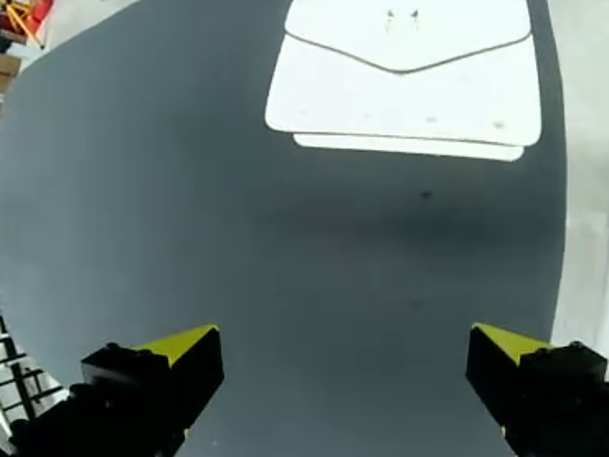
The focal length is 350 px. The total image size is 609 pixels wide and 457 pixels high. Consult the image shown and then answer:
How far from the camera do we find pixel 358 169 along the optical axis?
0.970ft

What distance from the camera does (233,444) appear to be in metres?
0.38

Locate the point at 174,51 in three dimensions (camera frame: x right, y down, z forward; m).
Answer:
(-0.169, -0.214, 0.374)

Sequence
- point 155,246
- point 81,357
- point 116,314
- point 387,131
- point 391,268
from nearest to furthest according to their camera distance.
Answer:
1. point 387,131
2. point 391,268
3. point 155,246
4. point 116,314
5. point 81,357

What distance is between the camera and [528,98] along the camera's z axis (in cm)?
18.3

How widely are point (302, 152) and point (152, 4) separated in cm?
34.3

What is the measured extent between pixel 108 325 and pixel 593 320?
1.22 metres

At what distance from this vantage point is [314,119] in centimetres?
24.0

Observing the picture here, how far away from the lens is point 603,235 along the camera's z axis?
0.75m

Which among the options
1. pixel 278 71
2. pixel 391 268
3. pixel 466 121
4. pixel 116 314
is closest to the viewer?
pixel 466 121

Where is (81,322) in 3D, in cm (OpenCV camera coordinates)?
(-37.8, 16.3, 48.8)

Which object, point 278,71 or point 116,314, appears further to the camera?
point 116,314

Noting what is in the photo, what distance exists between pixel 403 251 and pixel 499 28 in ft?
0.64

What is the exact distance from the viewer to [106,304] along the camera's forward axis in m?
0.45

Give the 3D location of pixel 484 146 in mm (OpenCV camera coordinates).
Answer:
(144, -65, 249)

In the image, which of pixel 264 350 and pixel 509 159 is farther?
pixel 264 350

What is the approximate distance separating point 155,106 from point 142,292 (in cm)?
23.3

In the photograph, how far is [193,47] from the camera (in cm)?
36.1

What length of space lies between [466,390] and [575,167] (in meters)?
0.88

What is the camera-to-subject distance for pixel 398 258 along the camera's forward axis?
0.29 meters

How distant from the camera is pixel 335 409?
0.32 meters

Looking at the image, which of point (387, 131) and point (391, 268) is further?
point (391, 268)

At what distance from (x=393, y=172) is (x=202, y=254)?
0.22 metres
